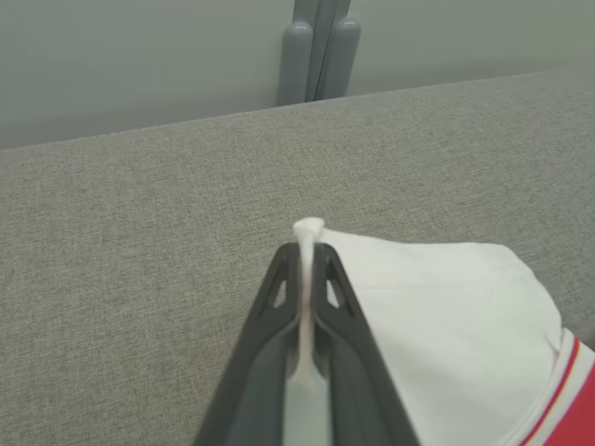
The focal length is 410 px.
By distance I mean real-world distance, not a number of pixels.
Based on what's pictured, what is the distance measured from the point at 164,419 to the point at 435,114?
0.835ft

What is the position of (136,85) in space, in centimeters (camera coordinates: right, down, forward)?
(-20.8, -17.9, 52.0)

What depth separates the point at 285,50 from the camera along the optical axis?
540mm

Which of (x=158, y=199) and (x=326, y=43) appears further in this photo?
(x=326, y=43)

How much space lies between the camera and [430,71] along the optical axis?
659 mm

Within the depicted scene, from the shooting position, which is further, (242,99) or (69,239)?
(242,99)

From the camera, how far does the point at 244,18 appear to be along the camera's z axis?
490 mm

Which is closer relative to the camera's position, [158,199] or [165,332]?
[165,332]

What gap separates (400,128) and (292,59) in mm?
325

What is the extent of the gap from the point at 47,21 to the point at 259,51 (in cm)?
24.5

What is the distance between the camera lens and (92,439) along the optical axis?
15.2cm

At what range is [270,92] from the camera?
0.599m

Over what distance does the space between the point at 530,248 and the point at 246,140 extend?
0.177 metres

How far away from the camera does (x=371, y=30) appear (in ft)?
1.844

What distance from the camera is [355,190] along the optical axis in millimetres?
234

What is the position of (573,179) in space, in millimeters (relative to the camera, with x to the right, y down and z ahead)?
(179, -28, 259)

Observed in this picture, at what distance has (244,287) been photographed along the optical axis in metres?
0.192

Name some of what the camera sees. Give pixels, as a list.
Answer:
- white sleeve (450,323)
